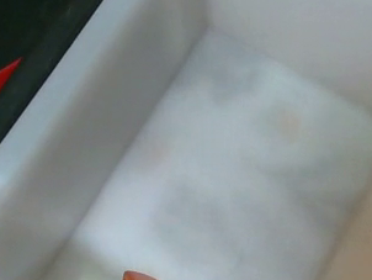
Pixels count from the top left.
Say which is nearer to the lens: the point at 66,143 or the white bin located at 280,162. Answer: The point at 66,143.
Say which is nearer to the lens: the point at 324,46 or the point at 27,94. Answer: The point at 27,94.
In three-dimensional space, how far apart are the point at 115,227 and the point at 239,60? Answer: ~95 mm.
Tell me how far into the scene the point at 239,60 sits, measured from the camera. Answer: ~225 mm.
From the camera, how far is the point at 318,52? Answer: ~201 mm.
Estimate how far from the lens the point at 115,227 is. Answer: ~206 mm.
